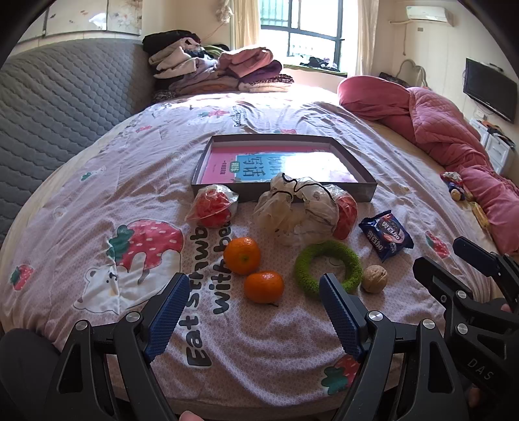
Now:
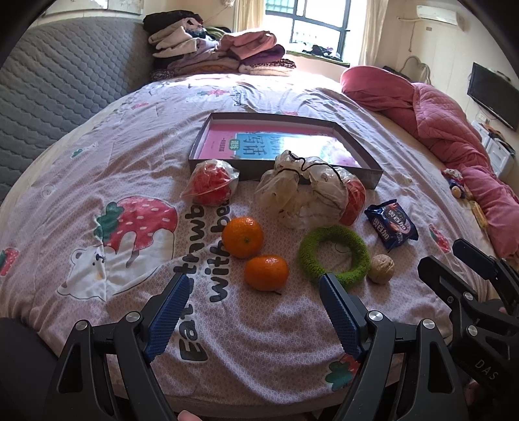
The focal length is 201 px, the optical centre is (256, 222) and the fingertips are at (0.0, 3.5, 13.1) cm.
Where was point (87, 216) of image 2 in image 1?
[99, 238]
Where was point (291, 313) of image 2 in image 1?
[286, 323]
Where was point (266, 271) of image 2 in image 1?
[261, 285]
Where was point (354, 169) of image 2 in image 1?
[348, 184]
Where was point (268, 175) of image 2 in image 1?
[265, 197]
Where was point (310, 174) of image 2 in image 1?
[303, 194]
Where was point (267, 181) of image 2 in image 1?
[263, 202]
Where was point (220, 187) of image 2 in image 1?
[220, 211]
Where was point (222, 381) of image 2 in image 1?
[224, 384]
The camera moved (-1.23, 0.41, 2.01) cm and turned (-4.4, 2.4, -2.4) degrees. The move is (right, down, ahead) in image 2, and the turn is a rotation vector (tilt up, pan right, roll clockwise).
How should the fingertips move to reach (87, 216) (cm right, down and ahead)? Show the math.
Same point in image 1: (99, 238)
Lens distortion: too large to triangulate
Depth: about 20.0 cm
Right of the camera: about -23.0 cm
Down from the camera: about -0.7 cm
From the fingertips = (right, down, depth) - fingertips = (-23.0, -0.7, 20.0) - (0.0, 3.5, 13.1) = (-23.0, -4.2, 6.9) cm
Between the fingers? no
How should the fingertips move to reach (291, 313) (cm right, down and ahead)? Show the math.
Same point in image 1: (286, 323)
Lens distortion: large, but it mostly cancels out here
With the camera's turn undone = (286, 323) rotated by (4.4, -2.4, 2.4) degrees = (273, 305)
Disparity in x = 273 - 291 = -18 px
Pixels from centre = 273 - 256 = 17 px
Depth = (focal length * move right - pixels from centre * move ahead) / disparity = (201 * (-1.23) - 17 * 2.01) / (-18) = (-247.23 - 34.17) / (-18) = -281.4 / (-18) = 15.6 cm
Right of the camera: about 3.0 cm
Down from the camera: about 7.8 cm
From the fingertips = (right, down, depth) - fingertips = (3.0, 7.8, 15.6) - (0.0, 3.5, 13.1) = (3.0, 4.3, 2.5) cm
Between the fingers? no
